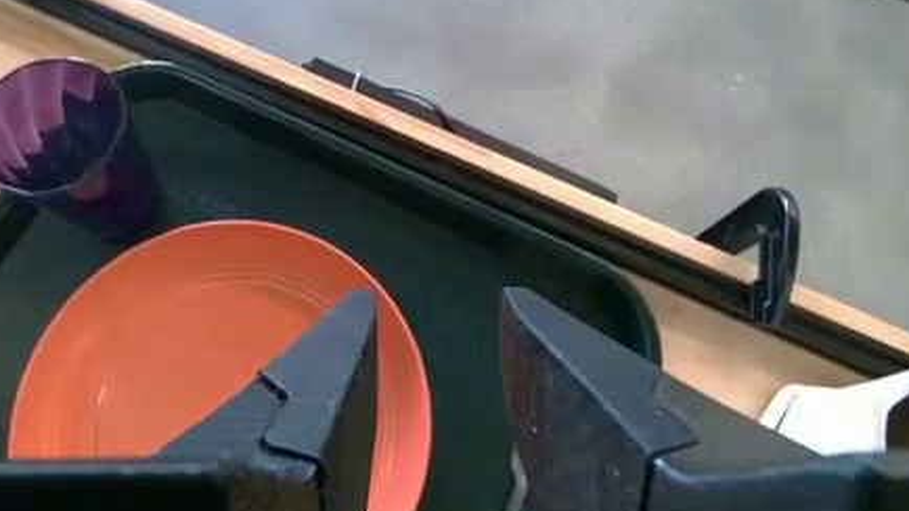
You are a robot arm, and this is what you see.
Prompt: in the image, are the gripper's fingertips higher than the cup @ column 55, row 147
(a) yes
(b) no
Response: (b) no

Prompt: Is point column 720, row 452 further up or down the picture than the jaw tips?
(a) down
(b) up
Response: (a) down

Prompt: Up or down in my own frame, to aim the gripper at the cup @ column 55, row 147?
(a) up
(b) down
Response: (b) down

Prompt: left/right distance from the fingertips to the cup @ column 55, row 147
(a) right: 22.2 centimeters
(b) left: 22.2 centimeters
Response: (b) left: 22.2 centimeters

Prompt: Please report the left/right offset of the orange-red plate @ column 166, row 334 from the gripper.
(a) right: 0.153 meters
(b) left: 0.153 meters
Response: (b) left: 0.153 meters

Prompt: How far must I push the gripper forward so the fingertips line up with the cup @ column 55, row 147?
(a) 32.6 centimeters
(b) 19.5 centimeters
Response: (a) 32.6 centimeters

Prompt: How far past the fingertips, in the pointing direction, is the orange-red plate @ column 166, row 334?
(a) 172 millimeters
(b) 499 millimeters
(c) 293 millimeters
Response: (c) 293 millimeters

